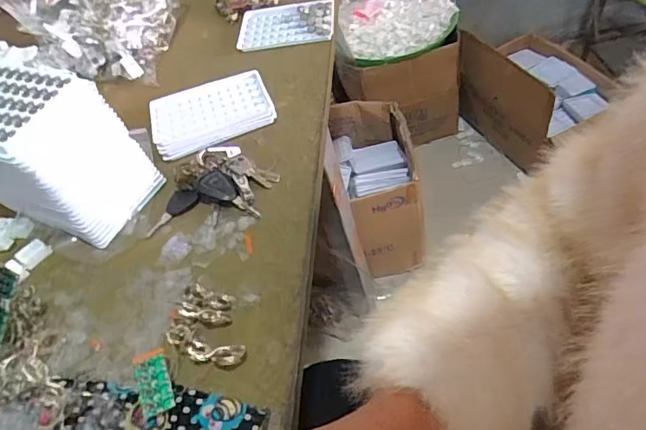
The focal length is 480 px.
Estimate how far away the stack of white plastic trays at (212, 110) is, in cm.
55.0
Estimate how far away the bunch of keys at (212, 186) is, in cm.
46.9
